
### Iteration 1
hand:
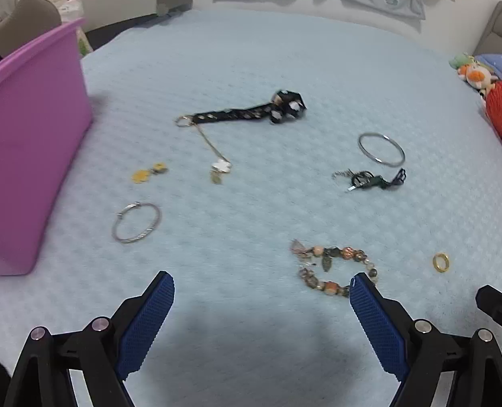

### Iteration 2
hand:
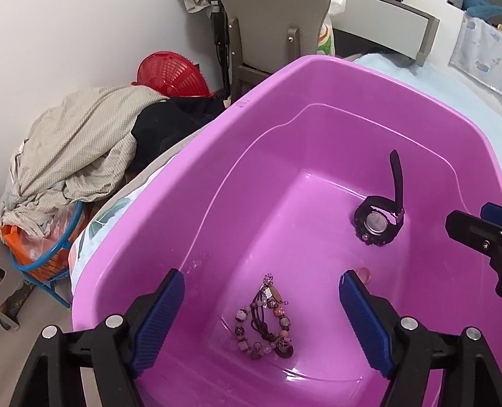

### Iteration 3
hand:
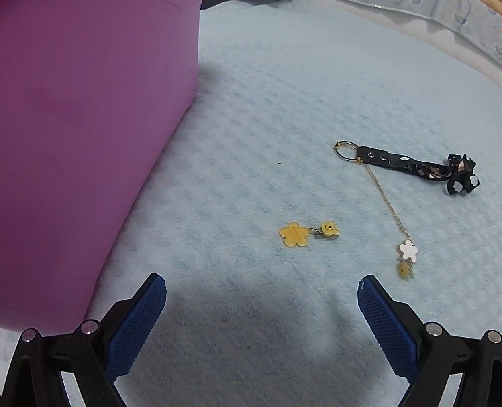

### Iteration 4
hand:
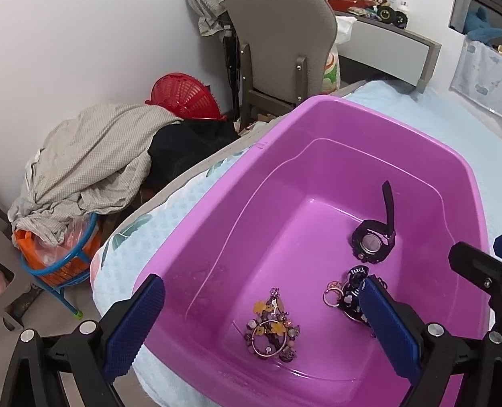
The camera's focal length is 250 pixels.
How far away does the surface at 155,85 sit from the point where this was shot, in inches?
37.6
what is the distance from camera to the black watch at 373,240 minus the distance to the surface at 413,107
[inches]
-14.9
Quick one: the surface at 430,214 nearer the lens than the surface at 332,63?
Yep.
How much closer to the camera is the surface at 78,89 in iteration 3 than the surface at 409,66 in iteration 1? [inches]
19.9
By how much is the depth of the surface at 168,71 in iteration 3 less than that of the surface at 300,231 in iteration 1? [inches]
2.0
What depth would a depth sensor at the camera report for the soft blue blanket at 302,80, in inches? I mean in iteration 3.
12.3
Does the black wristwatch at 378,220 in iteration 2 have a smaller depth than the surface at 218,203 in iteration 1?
Nope.
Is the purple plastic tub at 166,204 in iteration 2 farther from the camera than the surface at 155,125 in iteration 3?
Nope.
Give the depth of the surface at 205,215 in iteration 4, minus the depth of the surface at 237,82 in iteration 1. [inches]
-8.9
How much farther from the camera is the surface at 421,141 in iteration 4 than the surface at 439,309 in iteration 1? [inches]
4.0
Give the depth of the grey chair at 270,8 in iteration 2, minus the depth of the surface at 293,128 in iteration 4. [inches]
13.0
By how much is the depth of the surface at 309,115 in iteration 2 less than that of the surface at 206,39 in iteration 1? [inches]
11.5
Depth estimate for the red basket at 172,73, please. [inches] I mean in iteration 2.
32.2
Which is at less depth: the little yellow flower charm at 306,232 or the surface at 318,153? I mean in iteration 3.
little yellow flower charm at 306,232
